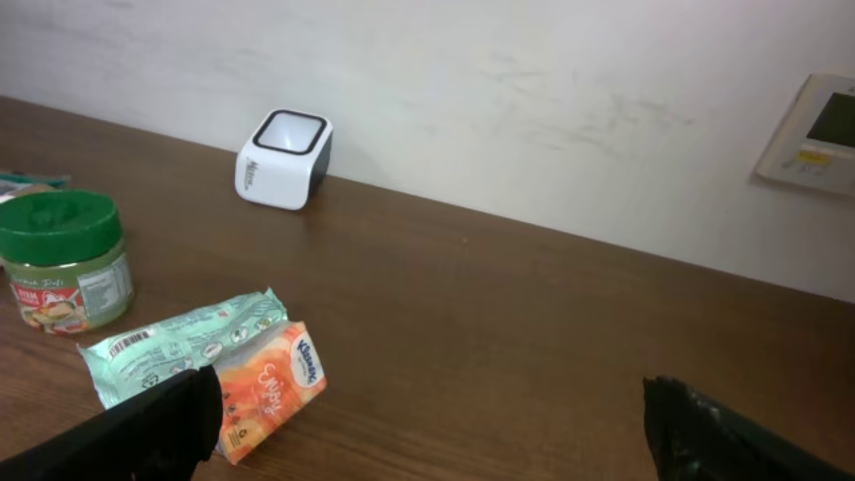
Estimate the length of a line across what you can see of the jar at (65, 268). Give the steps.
True size ≈ 9.9 cm
Edges: (51, 192), (77, 331)
Size in pixels = sqrt((77 - 51)^2 + (331 - 192)^2) = 141 px
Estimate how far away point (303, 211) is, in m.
0.534
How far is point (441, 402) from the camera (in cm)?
31.6
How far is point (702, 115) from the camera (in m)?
0.533
